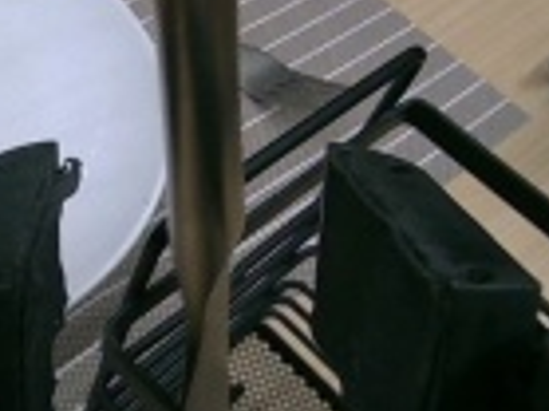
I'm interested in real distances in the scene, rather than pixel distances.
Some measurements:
Length of the straight line joining the spot at (132,211) and the spot at (116,235)? Tell me briefly. Answer: Approximately 0.4 inches.
In this picture, how far from the camera is the spot at (132,211)? Tell me briefly. Answer: Depth: 10.7 inches.
depth from camera for the spot at (116,235)
Answer in a sentence. Answer: Its depth is about 10.4 inches.
What's the 3D distance the spot at (475,61) to the spot at (84,266)? Answer in a sentence. Answer: The distance is about 8.1 inches.
